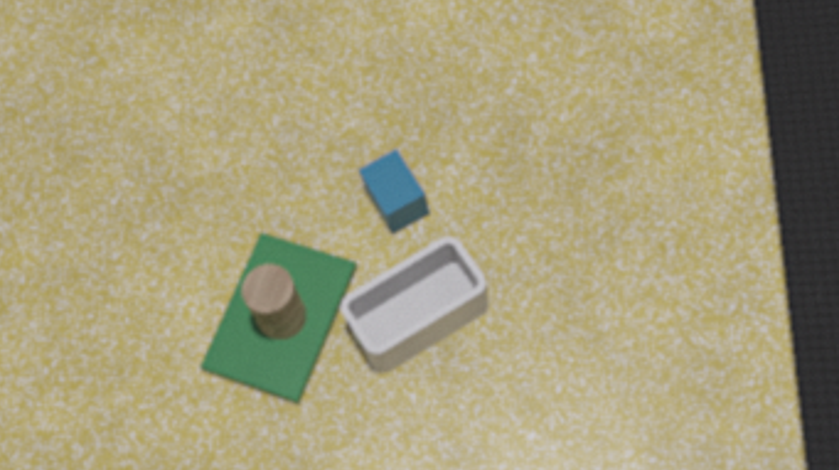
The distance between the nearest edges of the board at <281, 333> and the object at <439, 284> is 10 millimeters.
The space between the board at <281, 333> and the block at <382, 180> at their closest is 31 millimeters.
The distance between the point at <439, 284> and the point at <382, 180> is 76 millimeters.
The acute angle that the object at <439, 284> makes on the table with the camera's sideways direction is 32°.
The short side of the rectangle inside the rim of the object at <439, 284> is 36 millimeters.
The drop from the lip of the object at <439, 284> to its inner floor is 32 millimeters.
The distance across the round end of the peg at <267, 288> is 32 millimeters.
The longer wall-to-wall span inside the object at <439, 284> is 77 millimeters.
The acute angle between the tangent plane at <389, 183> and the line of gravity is 90°.
